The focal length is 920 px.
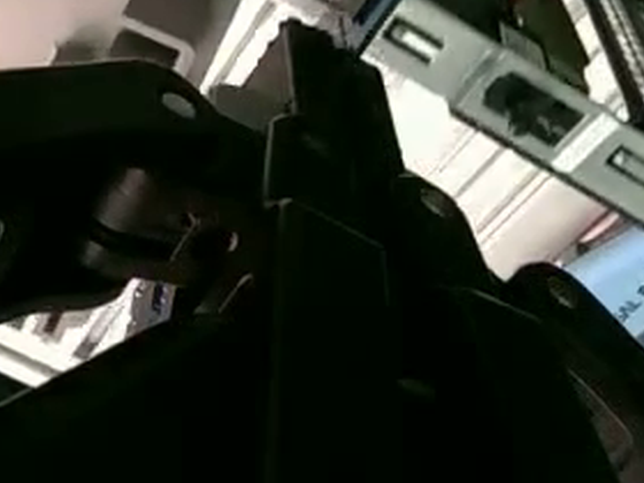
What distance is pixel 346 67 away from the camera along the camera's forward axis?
0.501 ft

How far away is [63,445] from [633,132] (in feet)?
0.477

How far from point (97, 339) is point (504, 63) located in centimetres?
35.8

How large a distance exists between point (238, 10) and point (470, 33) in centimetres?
20.1

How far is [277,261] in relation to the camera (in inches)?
3.65

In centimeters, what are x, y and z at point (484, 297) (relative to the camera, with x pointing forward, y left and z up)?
(10.7, -1.8, -0.6)

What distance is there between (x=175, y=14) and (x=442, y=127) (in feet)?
0.410

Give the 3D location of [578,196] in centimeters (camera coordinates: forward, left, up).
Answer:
(40.6, -11.1, 2.0)

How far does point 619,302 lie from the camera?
0.399 meters

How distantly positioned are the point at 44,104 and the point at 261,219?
0.028 meters

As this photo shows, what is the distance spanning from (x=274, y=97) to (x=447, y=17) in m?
0.045

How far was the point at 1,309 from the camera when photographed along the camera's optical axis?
0.103m

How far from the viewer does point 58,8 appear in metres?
0.355

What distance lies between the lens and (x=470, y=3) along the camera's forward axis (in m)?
0.185

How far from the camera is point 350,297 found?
93 millimetres

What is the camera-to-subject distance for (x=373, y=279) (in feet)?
0.322

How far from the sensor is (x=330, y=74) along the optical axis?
0.147 m

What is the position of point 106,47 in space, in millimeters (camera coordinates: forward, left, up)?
(366, 89, 80)
